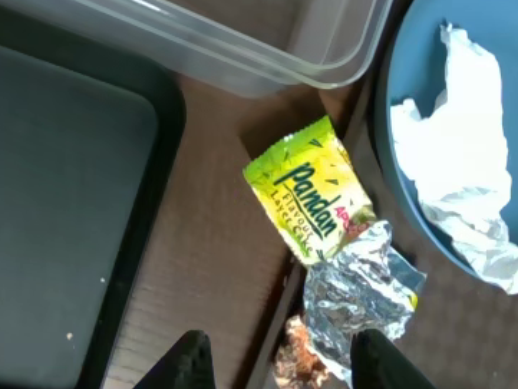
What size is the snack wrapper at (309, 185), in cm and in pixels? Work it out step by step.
Real span ~ 6.6 cm
Endpoints: (282, 141), (345, 243)
Span in pixels = sqrt((345 - 282)**2 + (243 - 141)**2) = 120 px
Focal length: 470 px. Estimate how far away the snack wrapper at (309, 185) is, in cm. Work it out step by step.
Depth = focal length * real span / span in pixels = 470 * 6.6 / 120 = 25.9 cm
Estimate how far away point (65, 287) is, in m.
0.233
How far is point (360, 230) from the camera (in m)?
0.260
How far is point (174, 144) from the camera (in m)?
0.242
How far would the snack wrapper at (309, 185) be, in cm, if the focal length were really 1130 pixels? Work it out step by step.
Depth = focal length * real span / span in pixels = 1130 * 6.6 / 120 = 62.1 cm
